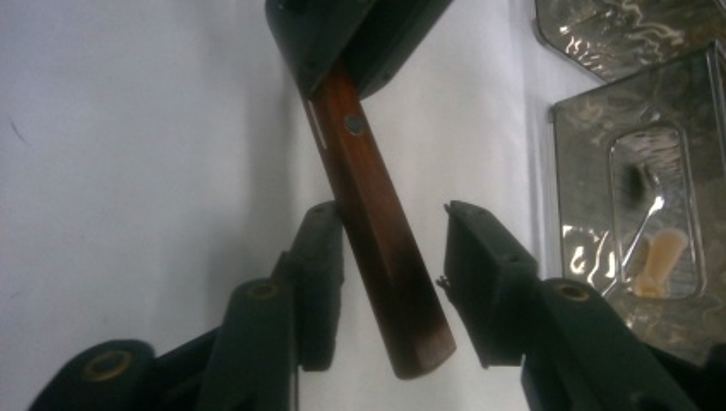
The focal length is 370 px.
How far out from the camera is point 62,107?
0.087m

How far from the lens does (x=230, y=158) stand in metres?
0.109

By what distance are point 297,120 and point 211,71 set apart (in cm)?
2.9

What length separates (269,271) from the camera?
111 mm

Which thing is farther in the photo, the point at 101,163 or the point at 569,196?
the point at 569,196

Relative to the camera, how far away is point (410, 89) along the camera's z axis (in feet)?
0.517

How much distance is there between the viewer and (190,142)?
0.337 feet

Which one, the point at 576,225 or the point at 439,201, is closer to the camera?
the point at 439,201

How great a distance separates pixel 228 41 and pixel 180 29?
13 mm

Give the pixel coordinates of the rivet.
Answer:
[355, 125]

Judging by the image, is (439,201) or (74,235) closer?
(74,235)

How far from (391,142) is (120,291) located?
101 mm

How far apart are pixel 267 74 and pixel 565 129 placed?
0.581ft

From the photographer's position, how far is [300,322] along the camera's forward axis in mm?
67

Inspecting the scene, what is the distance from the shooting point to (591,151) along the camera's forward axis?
7.92 inches

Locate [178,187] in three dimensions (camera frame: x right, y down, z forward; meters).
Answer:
(-0.049, -0.005, 0.100)

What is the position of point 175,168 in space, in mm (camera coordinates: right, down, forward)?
(-50, -10, 100)

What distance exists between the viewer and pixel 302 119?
12.5 centimetres
